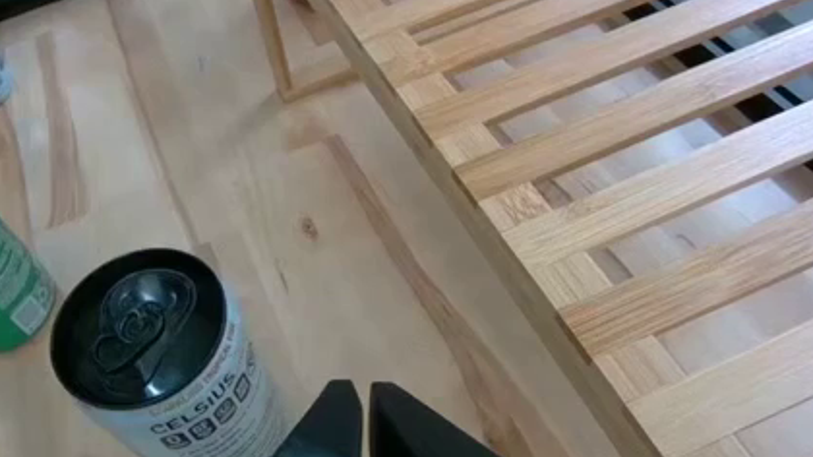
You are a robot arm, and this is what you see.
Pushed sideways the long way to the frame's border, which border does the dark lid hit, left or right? right
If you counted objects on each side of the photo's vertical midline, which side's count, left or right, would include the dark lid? left
